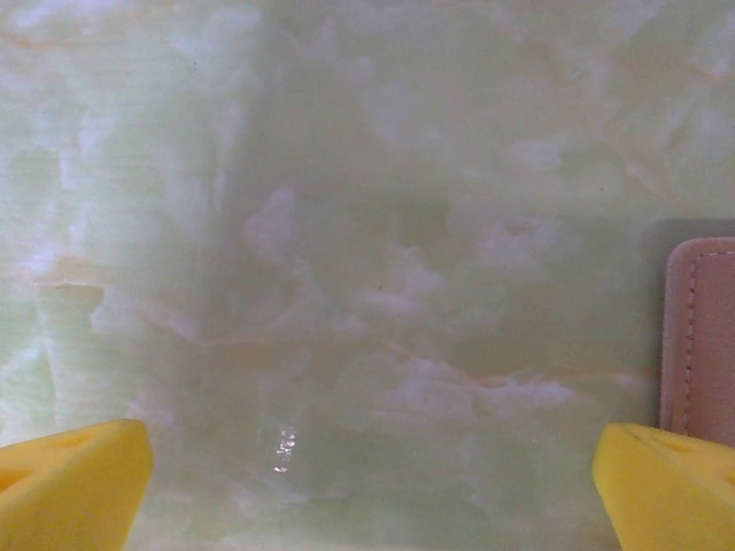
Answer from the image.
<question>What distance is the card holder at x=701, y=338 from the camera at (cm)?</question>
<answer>Roughly 8.9 cm</answer>
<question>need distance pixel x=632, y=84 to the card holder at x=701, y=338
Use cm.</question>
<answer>Roughly 5.2 cm</answer>
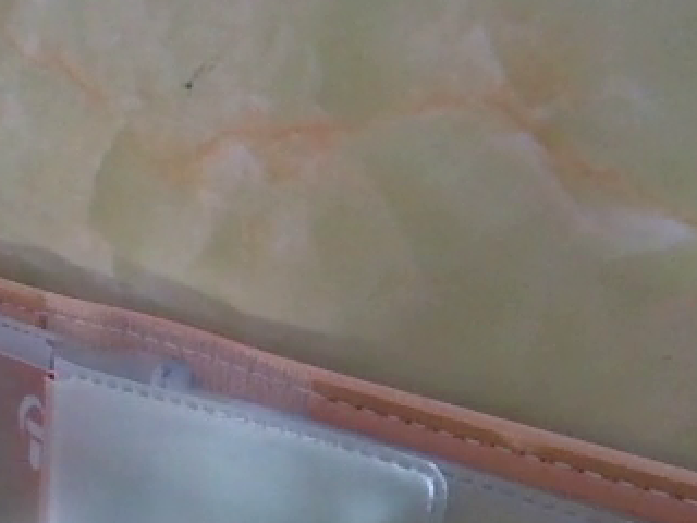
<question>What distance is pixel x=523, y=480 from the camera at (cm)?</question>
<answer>Roughly 8.9 cm</answer>
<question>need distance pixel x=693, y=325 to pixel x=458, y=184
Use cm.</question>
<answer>Roughly 2.7 cm</answer>
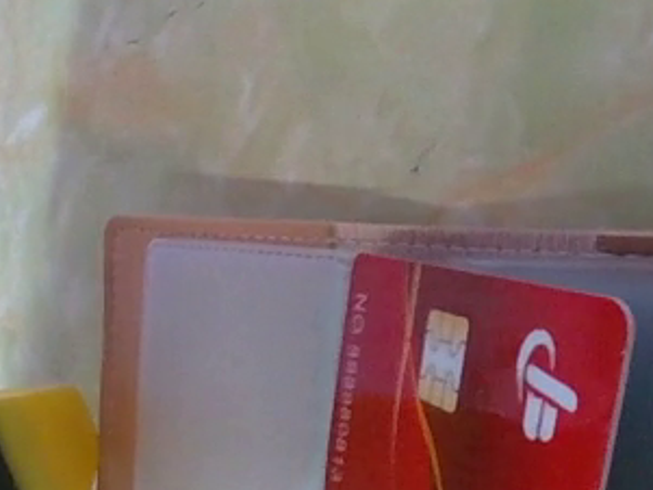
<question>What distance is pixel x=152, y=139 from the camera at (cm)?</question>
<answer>Roughly 18.9 cm</answer>
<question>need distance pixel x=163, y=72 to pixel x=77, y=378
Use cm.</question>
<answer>Roughly 8.2 cm</answer>
